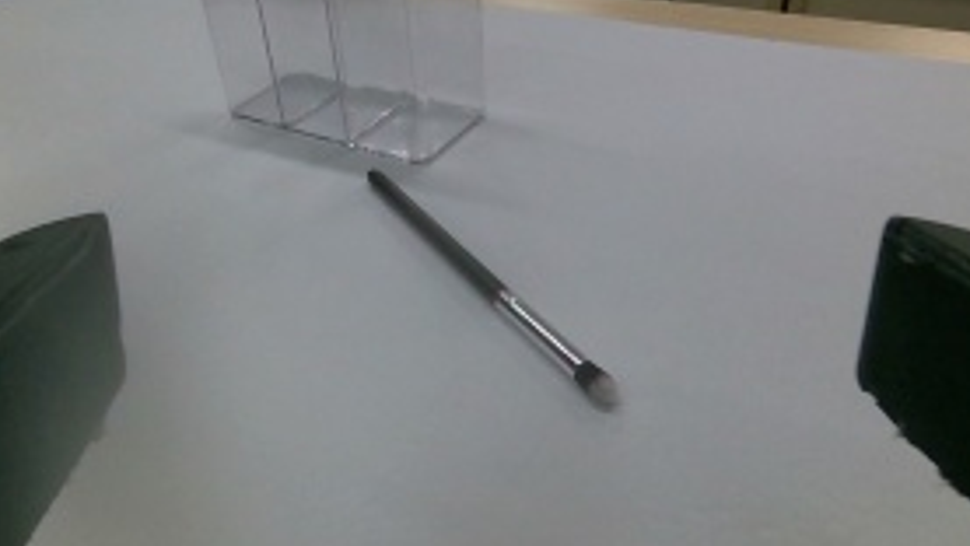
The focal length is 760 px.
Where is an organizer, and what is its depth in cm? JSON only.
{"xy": [351, 26], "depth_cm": 31.8}
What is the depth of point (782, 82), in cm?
37.5
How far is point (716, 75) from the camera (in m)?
0.389
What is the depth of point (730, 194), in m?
0.297
